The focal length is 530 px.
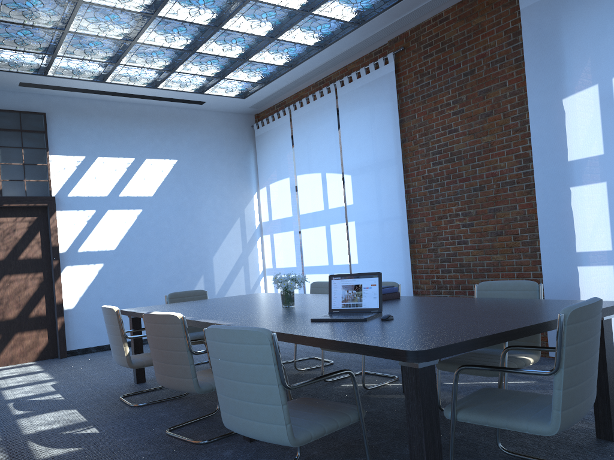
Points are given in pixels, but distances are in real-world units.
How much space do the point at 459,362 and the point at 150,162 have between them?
266 inches

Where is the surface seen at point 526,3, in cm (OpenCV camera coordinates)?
(220, -248, 532)

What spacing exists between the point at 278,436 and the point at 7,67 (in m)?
6.73

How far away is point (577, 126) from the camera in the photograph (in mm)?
4969

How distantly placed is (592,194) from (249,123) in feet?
21.8

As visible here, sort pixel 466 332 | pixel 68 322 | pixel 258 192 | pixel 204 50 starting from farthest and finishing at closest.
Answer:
pixel 258 192, pixel 68 322, pixel 204 50, pixel 466 332

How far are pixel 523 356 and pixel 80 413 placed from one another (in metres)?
3.73

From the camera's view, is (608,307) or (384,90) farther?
(384,90)

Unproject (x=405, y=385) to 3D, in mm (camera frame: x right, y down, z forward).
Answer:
(433, 590, 2331)

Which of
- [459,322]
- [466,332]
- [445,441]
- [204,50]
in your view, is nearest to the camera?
[466,332]

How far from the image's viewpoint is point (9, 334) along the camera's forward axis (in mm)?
7694

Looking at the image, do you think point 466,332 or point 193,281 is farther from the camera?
point 193,281

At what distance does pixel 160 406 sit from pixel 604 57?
5.03m

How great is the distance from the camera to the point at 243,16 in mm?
6048

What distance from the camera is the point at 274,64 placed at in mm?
7618

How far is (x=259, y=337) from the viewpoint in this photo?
2.42 metres

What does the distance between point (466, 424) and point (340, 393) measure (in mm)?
1319

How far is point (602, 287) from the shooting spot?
4.87 metres

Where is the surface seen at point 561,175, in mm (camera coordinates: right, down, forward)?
(2455, -734, 5125)

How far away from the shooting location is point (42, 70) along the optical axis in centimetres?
715

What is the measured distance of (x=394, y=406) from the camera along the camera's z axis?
13.7 feet

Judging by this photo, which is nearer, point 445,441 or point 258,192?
point 445,441

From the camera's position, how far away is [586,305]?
7.82 feet
